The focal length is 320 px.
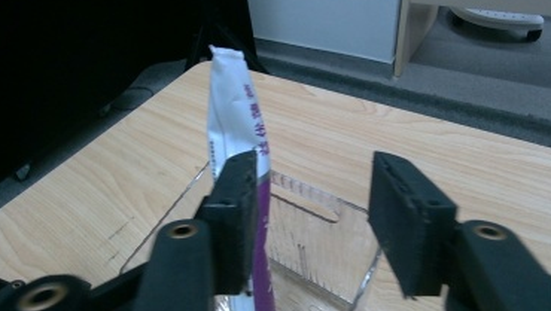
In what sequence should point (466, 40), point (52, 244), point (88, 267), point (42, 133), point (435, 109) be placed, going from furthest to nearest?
point (466, 40)
point (42, 133)
point (435, 109)
point (52, 244)
point (88, 267)

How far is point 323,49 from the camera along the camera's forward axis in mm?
1540

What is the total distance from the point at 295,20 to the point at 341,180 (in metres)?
1.368

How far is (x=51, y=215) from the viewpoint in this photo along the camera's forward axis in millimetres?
344

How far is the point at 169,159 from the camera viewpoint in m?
0.374

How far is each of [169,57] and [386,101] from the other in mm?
1132

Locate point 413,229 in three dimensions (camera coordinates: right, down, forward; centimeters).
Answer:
(3.0, 1.6, 7.0)

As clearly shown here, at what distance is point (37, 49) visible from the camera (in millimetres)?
1219

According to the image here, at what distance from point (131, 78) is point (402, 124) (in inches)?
60.41

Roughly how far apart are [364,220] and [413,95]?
1.305 metres

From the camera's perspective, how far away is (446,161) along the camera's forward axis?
0.312 m

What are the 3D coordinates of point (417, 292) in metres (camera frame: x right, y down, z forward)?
(0.033, 0.031, 0.073)

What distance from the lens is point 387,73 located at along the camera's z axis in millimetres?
1427

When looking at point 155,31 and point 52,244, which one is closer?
point 52,244

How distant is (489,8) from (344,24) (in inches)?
21.25

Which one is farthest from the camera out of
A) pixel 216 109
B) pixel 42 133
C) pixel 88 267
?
pixel 42 133

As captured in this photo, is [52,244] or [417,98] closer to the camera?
[52,244]

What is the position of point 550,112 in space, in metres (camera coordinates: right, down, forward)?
(1.002, -0.157, 1.135)

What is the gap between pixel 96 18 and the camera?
4.411ft

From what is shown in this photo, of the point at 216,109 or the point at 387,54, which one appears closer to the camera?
the point at 216,109

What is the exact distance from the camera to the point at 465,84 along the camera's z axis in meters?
1.314

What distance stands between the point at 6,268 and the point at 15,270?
0.033 ft

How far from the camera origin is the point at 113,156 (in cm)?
39.4
